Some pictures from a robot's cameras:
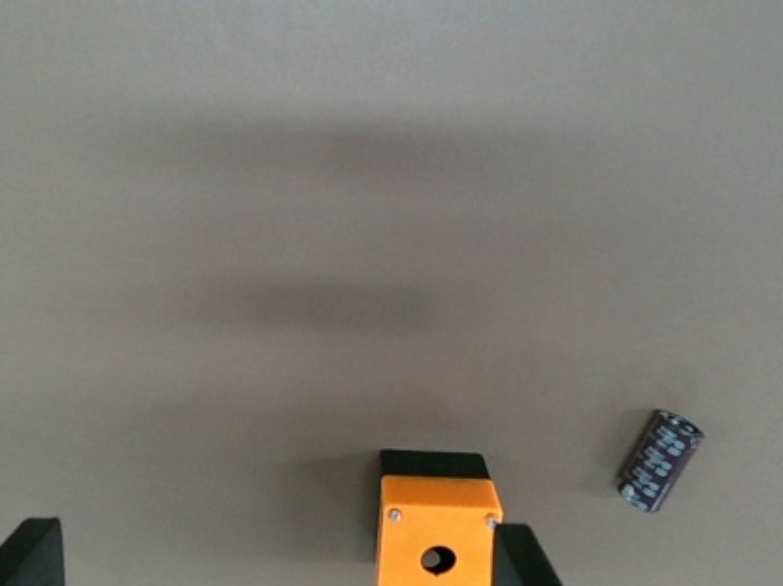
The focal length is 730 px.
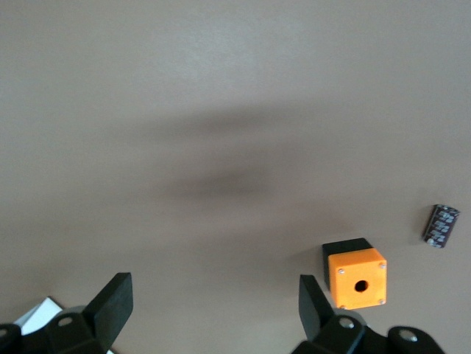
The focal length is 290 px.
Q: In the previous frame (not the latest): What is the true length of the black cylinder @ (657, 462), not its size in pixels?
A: About 0.065 m.
